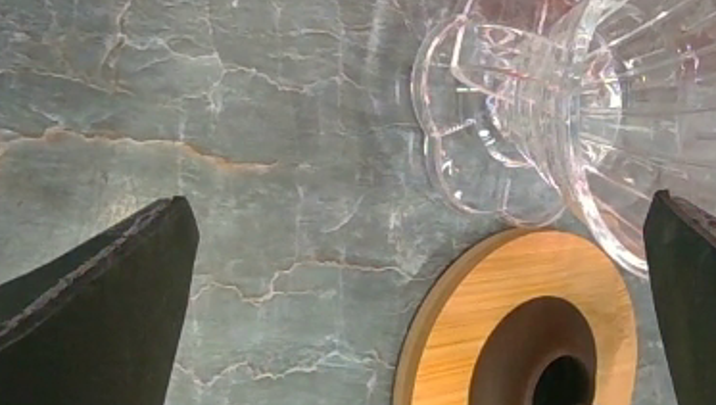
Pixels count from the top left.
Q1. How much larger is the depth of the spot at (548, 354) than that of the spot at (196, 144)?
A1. 0.06 meters

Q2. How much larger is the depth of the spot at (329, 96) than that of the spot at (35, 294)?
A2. 0.17 meters

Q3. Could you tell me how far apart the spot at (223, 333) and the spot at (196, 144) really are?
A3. 0.06 meters

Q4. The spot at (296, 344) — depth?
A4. 0.28 meters

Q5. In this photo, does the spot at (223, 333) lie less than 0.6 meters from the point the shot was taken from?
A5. Yep

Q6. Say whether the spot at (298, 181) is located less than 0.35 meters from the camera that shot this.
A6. Yep

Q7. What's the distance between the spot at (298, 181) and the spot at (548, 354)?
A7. 0.12 meters

